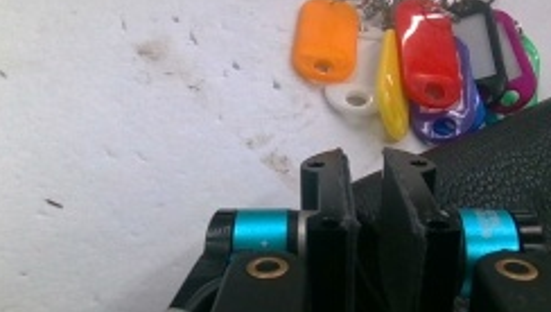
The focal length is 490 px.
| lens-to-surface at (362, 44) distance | 0.187 m |
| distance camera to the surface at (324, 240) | 0.079 m |
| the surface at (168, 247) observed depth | 0.117 m |
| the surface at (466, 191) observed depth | 0.126 m |
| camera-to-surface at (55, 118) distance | 0.130 m |
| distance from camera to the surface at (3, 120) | 0.125 m |
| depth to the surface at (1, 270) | 0.104 m |
